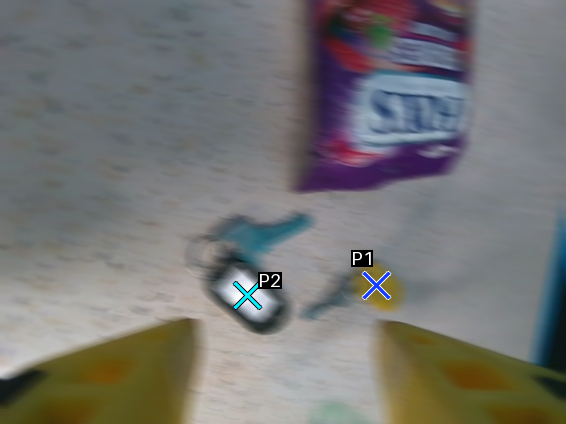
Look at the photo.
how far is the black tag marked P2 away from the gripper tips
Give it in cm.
Around 6.5 centimeters, I'd say.

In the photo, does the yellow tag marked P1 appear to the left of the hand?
No.

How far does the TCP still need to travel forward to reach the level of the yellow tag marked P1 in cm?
9.6 centimeters more.

